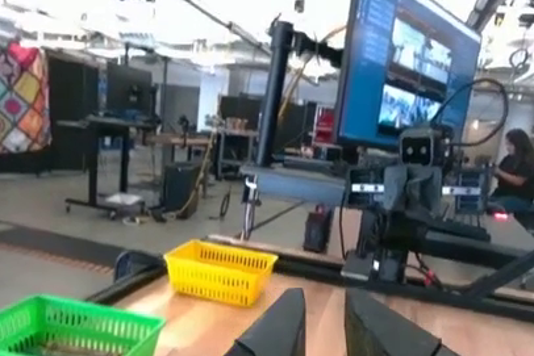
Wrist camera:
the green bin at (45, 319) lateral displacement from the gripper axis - left by 26.5 cm
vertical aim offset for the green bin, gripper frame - down by 18.0 cm
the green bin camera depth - 44.2 cm
